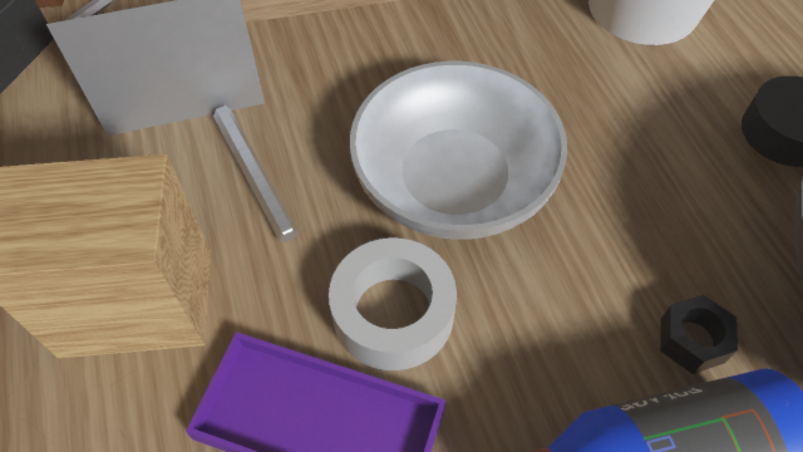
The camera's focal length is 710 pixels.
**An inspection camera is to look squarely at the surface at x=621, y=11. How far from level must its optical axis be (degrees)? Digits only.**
9

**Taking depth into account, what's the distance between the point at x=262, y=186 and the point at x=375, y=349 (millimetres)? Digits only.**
101

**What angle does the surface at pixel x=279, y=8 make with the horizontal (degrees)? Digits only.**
90

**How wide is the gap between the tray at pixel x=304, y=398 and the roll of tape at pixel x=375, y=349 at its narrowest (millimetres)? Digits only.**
7

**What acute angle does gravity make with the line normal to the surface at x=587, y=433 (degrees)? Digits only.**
48

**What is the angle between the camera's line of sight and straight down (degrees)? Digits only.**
33

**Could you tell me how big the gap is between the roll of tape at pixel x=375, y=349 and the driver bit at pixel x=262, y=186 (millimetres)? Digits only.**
32

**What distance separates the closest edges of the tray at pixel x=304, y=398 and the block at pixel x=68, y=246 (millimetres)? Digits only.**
13

